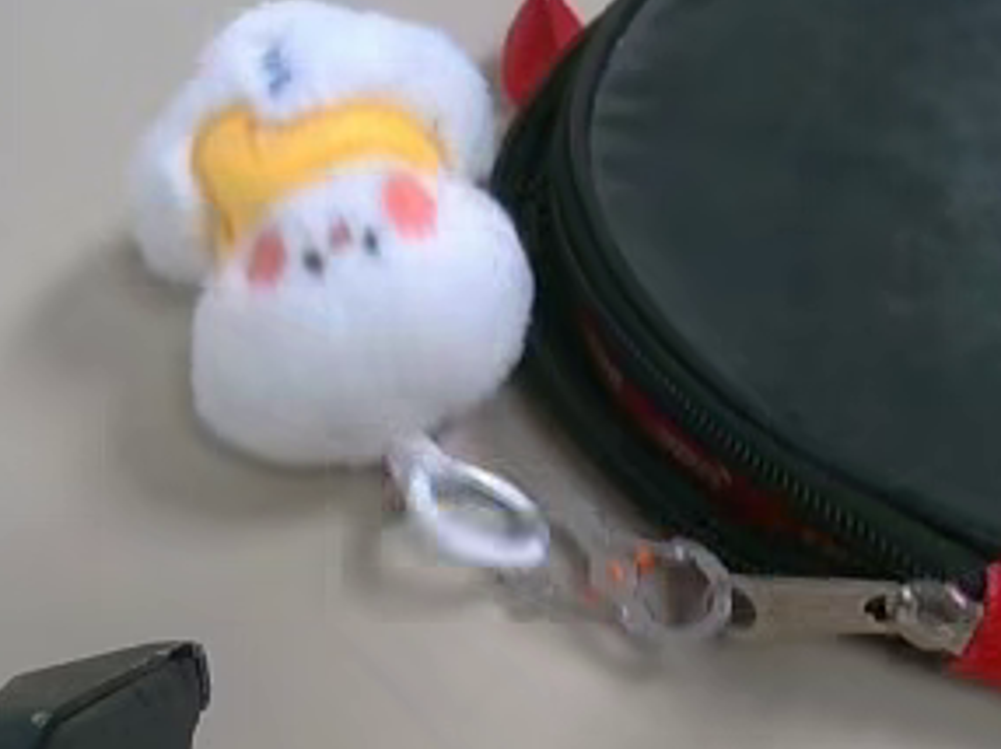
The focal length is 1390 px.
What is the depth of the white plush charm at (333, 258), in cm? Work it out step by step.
Physical span ≈ 6.5 cm
Endpoints: (276, 6), (378, 456)
Span in pixels = √((378 - 276)² + (456 - 6)²) = 461 px
Depth = focal length · physical span / span in pixels = 1390 · 6.5 / 461 = 19.6 cm
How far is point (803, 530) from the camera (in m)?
0.175
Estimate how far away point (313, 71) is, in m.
0.186
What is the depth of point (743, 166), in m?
0.202
